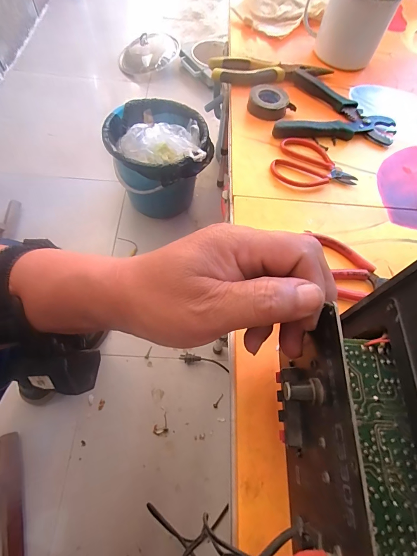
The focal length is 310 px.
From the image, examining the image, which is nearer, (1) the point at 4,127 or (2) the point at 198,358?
(2) the point at 198,358

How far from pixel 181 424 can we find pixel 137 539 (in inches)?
8.82

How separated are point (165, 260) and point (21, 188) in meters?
1.157

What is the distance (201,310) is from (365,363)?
9.5 cm

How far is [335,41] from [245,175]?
12.47 inches

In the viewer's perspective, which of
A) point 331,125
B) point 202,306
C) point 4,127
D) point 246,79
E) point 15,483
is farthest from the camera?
point 4,127

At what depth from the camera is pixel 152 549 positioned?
1.979 ft

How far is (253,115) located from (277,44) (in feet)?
0.647

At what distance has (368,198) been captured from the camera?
0.364m

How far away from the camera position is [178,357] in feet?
2.587

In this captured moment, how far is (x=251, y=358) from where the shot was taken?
27.2 cm

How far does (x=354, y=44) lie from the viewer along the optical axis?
472 mm

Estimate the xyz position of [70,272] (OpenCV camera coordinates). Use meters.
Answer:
(-0.085, -0.004, 0.189)

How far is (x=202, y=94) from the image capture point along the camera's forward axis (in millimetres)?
1301

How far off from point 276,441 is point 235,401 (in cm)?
4.3

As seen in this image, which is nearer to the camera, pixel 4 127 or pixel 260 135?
pixel 260 135

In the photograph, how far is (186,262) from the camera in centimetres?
15.9

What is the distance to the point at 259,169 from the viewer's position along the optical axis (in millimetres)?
372

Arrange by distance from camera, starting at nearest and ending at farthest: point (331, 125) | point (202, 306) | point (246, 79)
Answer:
point (202, 306)
point (331, 125)
point (246, 79)

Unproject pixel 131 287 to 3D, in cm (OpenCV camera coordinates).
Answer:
(-4.4, 0.5, 17.4)

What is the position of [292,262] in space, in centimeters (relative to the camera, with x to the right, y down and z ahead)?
(4.4, -0.8, 16.1)

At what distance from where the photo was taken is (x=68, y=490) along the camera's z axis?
0.651 m

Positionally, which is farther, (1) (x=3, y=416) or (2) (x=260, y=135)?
(1) (x=3, y=416)
